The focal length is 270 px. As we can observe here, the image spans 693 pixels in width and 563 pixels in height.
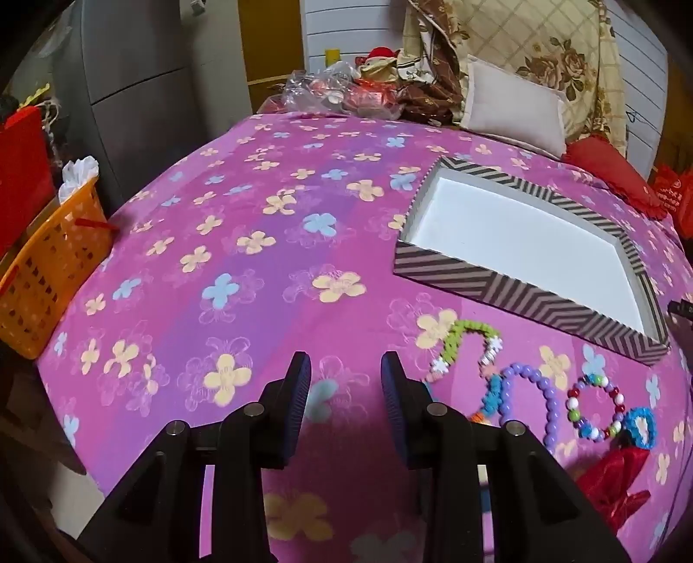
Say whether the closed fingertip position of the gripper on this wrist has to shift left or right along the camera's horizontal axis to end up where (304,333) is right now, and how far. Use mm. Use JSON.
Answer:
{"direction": "left", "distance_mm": 32}

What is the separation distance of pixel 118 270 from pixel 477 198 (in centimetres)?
49.7

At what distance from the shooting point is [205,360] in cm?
18.2

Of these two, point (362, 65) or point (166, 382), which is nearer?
point (166, 382)

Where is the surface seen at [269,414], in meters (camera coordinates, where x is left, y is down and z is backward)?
(0.025, 0.040, -0.078)

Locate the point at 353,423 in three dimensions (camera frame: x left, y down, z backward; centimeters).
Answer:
(-0.4, 8.2, -15.1)

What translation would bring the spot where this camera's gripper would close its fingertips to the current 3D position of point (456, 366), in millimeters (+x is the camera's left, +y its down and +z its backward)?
(-78, 19, -42)

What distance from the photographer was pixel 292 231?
280mm

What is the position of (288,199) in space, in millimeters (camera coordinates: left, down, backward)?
(76, -118, -323)

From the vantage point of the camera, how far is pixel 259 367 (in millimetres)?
178

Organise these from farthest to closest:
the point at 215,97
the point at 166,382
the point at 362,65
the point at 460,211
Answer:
the point at 215,97
the point at 362,65
the point at 460,211
the point at 166,382

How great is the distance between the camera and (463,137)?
1.738ft

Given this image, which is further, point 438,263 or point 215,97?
point 215,97

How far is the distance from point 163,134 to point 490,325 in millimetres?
1360

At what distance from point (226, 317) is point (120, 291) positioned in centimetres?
17.5

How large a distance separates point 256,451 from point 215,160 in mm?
584

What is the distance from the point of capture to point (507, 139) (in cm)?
65.6

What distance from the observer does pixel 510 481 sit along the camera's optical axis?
0.153 ft

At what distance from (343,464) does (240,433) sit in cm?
9.6

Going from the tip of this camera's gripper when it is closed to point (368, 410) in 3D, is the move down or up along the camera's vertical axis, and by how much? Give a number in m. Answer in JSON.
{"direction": "down", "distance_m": 0.041}

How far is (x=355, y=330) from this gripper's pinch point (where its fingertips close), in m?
0.067

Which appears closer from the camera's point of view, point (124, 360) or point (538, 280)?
point (124, 360)

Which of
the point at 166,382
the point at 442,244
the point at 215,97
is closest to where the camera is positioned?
the point at 166,382

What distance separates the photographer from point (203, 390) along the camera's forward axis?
6.48 inches

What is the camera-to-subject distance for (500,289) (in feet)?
0.601

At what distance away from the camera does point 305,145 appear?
477mm

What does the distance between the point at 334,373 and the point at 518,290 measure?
0.496 feet
